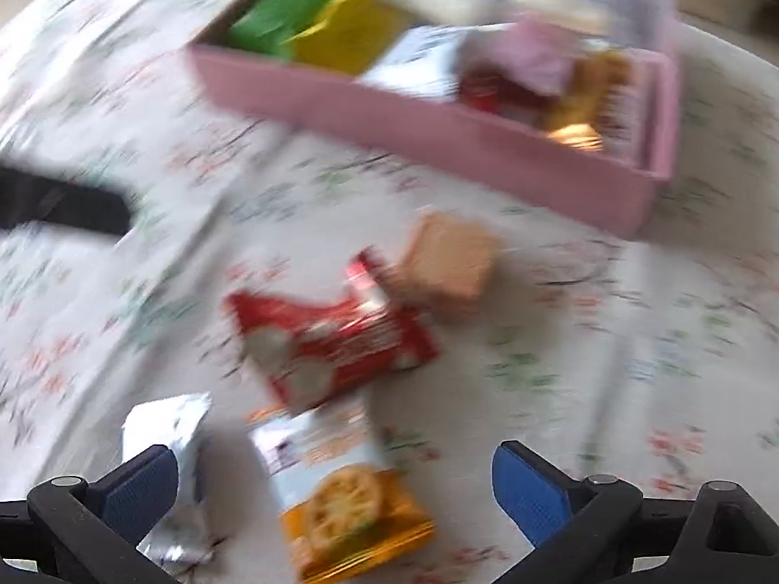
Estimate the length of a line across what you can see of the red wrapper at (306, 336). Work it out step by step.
Actual size ≈ 5.8 cm
Opposite edges: (250, 359), (394, 301)
Size in the image = √((394 - 250)² + (359 - 301)²) = 155 px
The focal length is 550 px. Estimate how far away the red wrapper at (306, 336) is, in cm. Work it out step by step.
Depth = focal length · actual size / size in the image = 550 · 5.8 / 155 = 20.6 cm
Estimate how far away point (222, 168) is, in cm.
27.6
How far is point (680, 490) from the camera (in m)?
0.180
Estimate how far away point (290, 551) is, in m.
0.189
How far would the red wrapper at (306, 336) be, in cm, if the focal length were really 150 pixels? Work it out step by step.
Depth = focal length · actual size / size in the image = 150 · 5.8 / 155 = 5.6 cm
